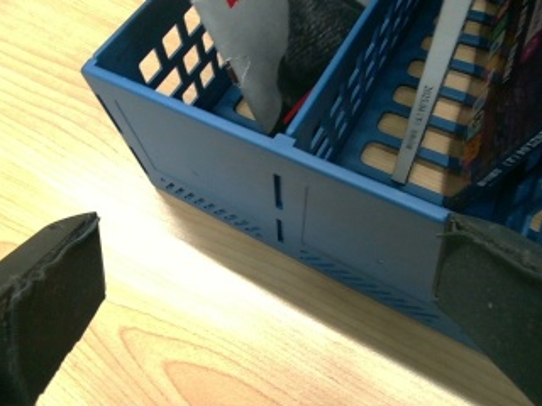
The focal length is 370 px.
Q1. Judging from the image, how far is the light wooden table at (5, 153) from the surface at (56, 308) in centimeters?
A1. 21.7 centimetres

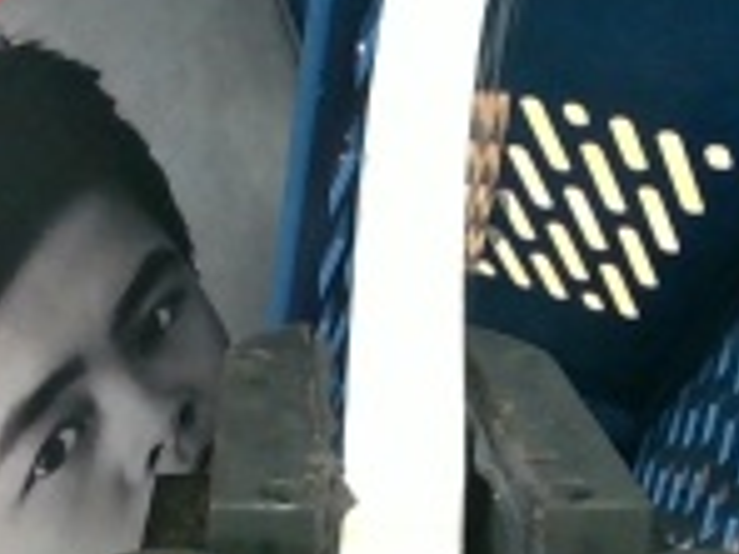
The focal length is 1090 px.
Q2. Judging from the image, how far is the surface at (22, 47) from the surface at (611, 107) in centimeters?
A2. 13.0 centimetres

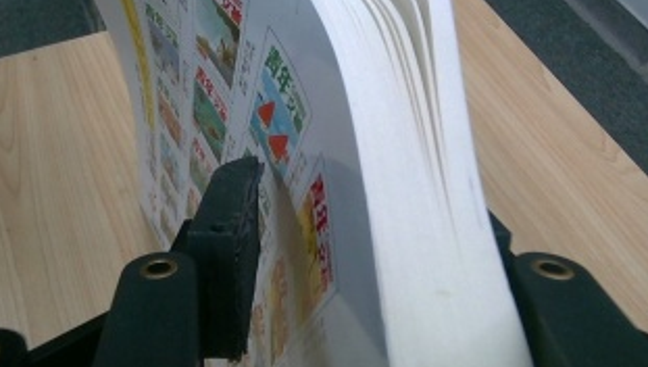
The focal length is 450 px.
Q3. Judging from the image, how far is the surface at (536, 107) from the surface at (221, 265) in centimeters?
A3. 41.5 centimetres

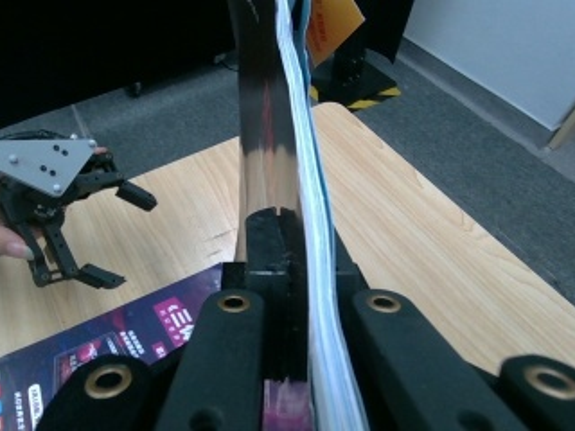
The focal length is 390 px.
Q4. Judging from the image, how far is the surface at (94, 189) from the surface at (414, 54) in centimeters?
A4. 172.4 centimetres

